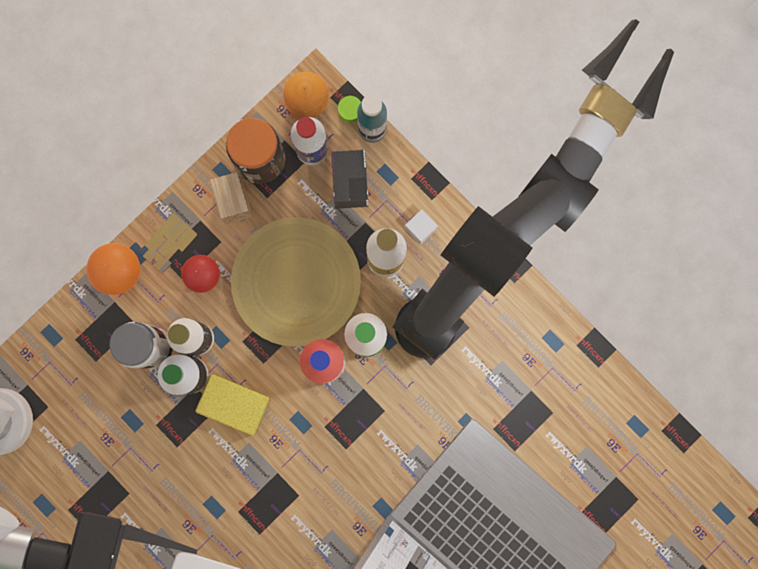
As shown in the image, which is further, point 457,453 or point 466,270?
point 457,453

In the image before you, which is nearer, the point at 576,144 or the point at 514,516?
the point at 576,144

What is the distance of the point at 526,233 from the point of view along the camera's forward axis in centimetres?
120.6

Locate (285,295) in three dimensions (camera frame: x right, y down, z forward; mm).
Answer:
(-153, 18, 1622)

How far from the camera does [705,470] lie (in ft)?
5.25

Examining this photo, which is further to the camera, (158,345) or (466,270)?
(158,345)

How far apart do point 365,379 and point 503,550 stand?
34.7 centimetres

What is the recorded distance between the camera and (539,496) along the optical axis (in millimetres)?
1583

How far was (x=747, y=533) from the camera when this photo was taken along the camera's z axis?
159.0cm

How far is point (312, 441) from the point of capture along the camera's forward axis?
1603mm

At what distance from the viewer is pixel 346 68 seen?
2493 mm

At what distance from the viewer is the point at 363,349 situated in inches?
58.12

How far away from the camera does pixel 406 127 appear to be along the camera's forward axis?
2.48 m

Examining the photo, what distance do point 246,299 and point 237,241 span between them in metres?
0.10

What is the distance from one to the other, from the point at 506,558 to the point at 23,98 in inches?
66.20

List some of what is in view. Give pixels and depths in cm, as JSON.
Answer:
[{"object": "bottle", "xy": [309, 141], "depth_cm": 152.7}, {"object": "box", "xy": [349, 178], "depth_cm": 158.4}]

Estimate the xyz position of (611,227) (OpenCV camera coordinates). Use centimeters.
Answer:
(57.5, -14.0, 245.4)

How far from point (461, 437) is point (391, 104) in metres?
1.14
